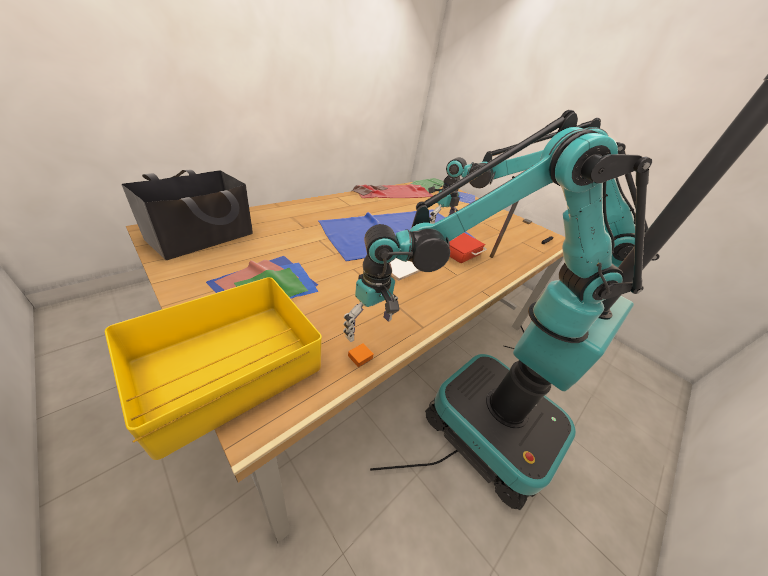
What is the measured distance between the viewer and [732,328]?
1.77 metres

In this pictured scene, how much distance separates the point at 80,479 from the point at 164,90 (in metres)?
1.86

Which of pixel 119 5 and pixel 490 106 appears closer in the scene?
pixel 119 5

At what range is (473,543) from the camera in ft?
3.70

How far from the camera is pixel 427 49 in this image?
2.49 m

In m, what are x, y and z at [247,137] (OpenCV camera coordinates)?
(-0.922, -1.017, 1.941)

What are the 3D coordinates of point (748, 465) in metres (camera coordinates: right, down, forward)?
(1.429, 0.696, 1.126)

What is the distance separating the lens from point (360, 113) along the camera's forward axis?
7.870ft

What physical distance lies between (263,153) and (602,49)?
7.563 ft

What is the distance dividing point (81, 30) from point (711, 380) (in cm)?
386.5

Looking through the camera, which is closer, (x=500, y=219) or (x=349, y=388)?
(x=349, y=388)

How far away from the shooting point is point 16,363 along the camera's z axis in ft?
4.15

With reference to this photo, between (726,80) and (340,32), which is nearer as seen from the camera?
(726,80)

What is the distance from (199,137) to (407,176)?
2023mm

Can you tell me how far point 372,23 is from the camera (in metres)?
2.08

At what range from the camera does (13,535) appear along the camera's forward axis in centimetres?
86.6

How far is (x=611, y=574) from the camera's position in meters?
1.12

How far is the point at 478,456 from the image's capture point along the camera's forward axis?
125.8 cm

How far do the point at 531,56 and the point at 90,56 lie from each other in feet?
8.54

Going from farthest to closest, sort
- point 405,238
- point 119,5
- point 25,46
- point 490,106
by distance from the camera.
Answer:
point 490,106 > point 119,5 > point 25,46 > point 405,238

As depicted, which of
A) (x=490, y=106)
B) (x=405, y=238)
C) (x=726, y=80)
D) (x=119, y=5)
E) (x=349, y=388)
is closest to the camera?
(x=405, y=238)

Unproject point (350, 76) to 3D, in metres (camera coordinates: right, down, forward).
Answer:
(-0.254, -1.603, 2.177)

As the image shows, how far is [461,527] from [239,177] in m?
2.38
